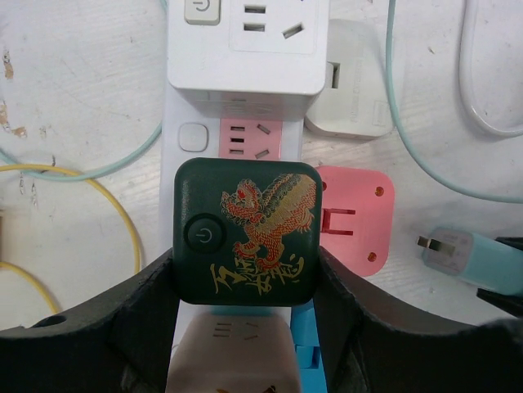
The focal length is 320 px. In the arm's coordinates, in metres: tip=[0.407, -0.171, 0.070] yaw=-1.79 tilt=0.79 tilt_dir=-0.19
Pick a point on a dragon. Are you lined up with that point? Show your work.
Dragon: at (270, 214)
Where the gripper would land if lowered straight down: (249, 251)
Error right in the picture ≈ 0.010 m
Error up in the picture ≈ 0.021 m
Picture right, in the arm's axes = (cos(yaw), sin(yaw)) = (cos(-1.79), sin(-1.79)) = (-0.217, -0.976)
Picture up, in the arm's axes = (-sin(yaw), cos(yaw)) = (0.976, -0.217)
Move = error right × picture right + error up × picture up = 0.010 × (-0.217, -0.976) + 0.021 × (0.976, -0.217) = (0.018, -0.014) m
New position = tip + move = (0.407, -0.171) + (0.018, -0.014) = (0.425, -0.185) m
Length of the move = √(0.018² + (-0.014)²) = 0.023 m
Lined up (within 0.02 m)? 0.023 ≥ 0.02, so no
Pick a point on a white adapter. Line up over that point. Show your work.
White adapter: at (351, 108)
Where the gripper would land if lowered straight down: (249, 251)
Error right in the picture ≈ 0.058 m
Error up in the picture ≈ 0.076 m
Picture right, in the arm's axes = (cos(yaw), sin(yaw)) = (cos(-1.79), sin(-1.79)) = (-0.217, -0.976)
Picture up, in the arm's axes = (-sin(yaw), cos(yaw)) = (0.976, -0.217)
Move = error right × picture right + error up × picture up = 0.058 × (-0.217, -0.976) + 0.076 × (0.976, -0.217) = (0.062, -0.073) m
New position = tip + move = (0.407, -0.171) + (0.062, -0.073) = (0.469, -0.244) m
Length of the move = √(0.062² + (-0.073)²) = 0.096 m
Lined up already (within 0.02 m)? 0.096 ≥ 0.02, so no
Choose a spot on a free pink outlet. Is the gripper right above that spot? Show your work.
Free pink outlet: at (246, 139)
Where the gripper would land if lowered straight down: (249, 251)
Error right in the picture ≈ -0.003 m
Error up in the picture ≈ 0.056 m
Picture right, in the arm's axes = (cos(yaw), sin(yaw)) = (cos(-1.79), sin(-1.79)) = (-0.217, -0.976)
Picture up, in the arm's axes = (-sin(yaw), cos(yaw)) = (0.976, -0.217)
Move = error right × picture right + error up × picture up = -0.003 × (-0.217, -0.976) + 0.056 × (0.976, -0.217) = (0.055, -0.009) m
New position = tip + move = (0.407, -0.171) + (0.055, -0.009) = (0.462, -0.180) m
Length of the move = √(0.055² + (-0.009)²) = 0.056 m
Lined up (within 0.02 m)? 0.056 ≥ 0.02, so no
